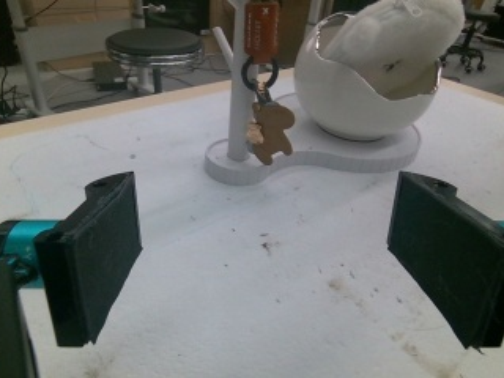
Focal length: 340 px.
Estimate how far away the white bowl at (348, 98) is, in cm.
31.5
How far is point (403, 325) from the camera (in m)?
0.194
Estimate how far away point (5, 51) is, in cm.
211.4
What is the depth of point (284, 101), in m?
0.421
